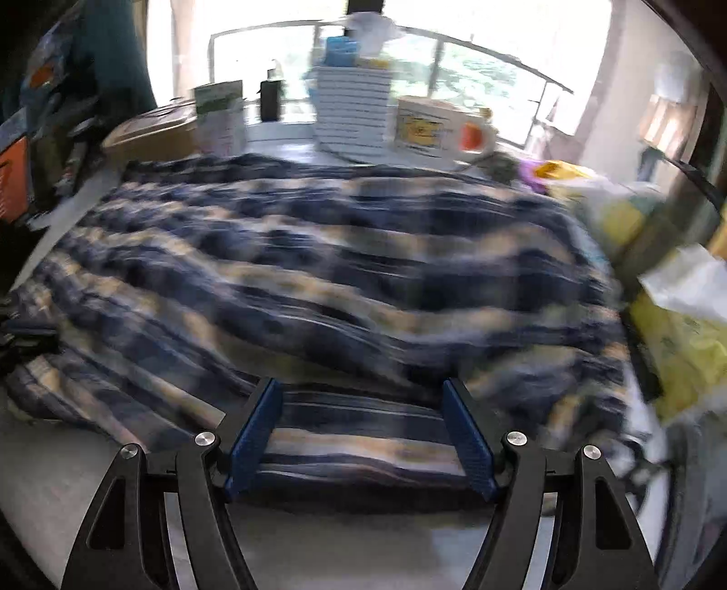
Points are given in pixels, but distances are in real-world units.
(1) From point (x=348, y=296), how far is point (x=262, y=356)?
Solution: approx 4.9 cm
(2) Point (x=440, y=461) vs point (x=348, y=296), which is nearer the lens?
Solution: Point (x=440, y=461) is in front.
(3) Could you estimate how far point (x=515, y=145) is from the camera?
Solution: 155.7 cm.
(4) Of point (x=262, y=356) and point (x=441, y=147), which lies nearer to the camera?
Solution: Point (x=262, y=356), by the look of it.
